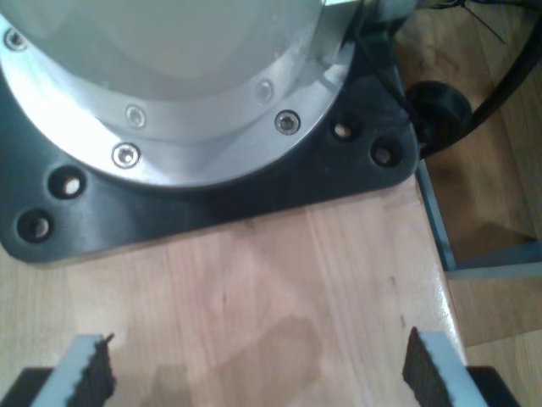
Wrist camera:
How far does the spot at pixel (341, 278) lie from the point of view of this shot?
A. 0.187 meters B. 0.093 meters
A.
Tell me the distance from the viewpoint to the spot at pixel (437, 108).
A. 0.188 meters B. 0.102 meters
A.
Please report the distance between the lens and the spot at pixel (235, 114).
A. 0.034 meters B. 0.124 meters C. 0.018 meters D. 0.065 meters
B.
